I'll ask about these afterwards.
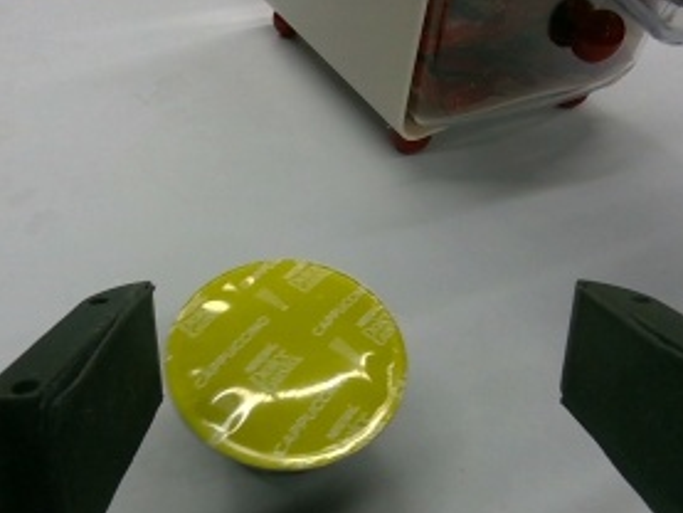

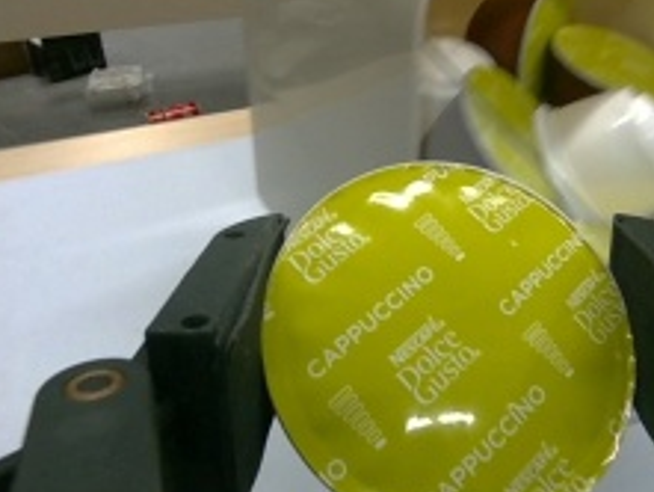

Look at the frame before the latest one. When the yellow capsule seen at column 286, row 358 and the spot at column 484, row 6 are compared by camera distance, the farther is the spot at column 484, row 6.
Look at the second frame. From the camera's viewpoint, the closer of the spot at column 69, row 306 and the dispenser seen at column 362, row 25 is the dispenser seen at column 362, row 25.
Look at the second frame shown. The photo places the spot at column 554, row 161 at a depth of 18.7 cm.
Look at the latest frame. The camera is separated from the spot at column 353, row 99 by 21.6 cm.
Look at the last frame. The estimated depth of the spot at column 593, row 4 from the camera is 25.7 cm.
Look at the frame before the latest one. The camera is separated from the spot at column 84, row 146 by 21.6 cm.
